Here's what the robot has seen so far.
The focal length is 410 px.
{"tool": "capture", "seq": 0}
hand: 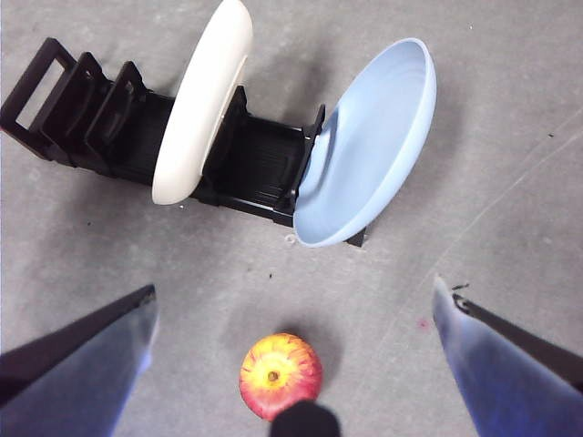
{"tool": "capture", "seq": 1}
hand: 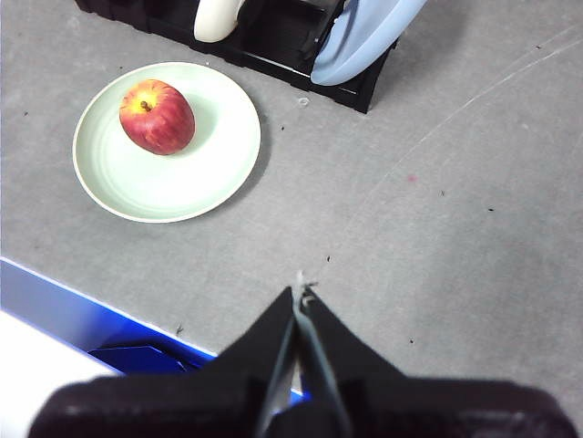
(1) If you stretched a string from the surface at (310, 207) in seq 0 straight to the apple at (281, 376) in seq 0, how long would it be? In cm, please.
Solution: approximately 16.8 centimeters
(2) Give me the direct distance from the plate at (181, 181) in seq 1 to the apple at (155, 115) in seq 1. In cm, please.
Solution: approximately 7.7 centimeters
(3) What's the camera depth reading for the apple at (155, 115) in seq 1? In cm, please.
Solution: approximately 40.3 centimeters
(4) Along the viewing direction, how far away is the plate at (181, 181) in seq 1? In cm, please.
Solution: approximately 44.8 centimeters
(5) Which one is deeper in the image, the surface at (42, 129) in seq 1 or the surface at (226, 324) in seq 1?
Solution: the surface at (42, 129) in seq 1
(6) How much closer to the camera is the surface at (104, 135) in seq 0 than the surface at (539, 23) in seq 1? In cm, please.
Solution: 9.7 centimeters
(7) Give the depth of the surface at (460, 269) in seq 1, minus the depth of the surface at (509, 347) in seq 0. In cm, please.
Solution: 34.5 centimeters
